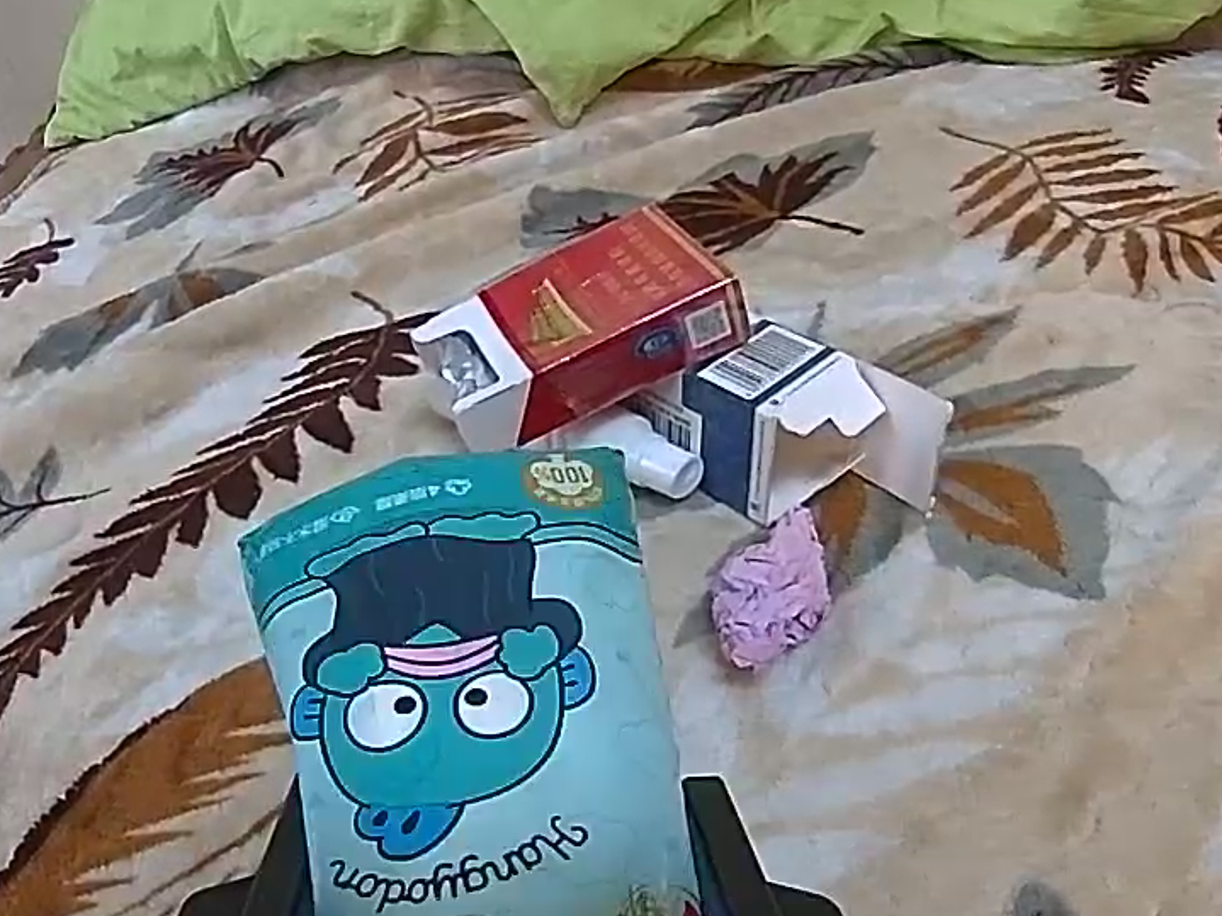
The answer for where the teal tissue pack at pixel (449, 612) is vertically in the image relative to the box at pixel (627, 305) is down.
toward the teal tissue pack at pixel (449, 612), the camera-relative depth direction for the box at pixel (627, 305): closer
